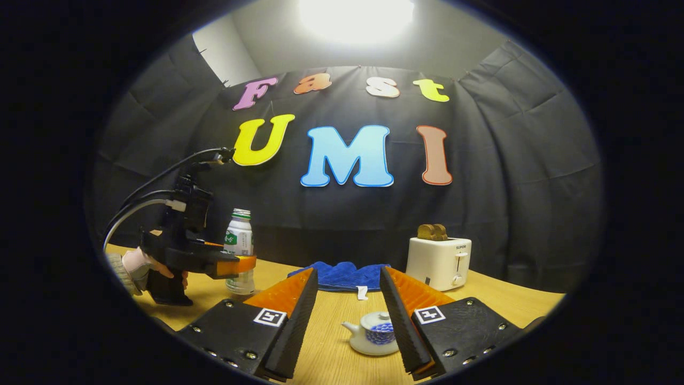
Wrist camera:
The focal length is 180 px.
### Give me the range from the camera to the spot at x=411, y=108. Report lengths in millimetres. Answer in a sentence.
The spot at x=411, y=108 sits 829 mm from the camera.

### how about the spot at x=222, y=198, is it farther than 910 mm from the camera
No

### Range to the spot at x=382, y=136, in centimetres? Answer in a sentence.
From the viewpoint of this photo, the spot at x=382, y=136 is 76.5 cm away.

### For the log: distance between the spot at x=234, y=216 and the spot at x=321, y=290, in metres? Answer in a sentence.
In the real scene, the spot at x=234, y=216 and the spot at x=321, y=290 are separated by 0.324 m, point to point.

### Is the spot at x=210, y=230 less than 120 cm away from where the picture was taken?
Yes

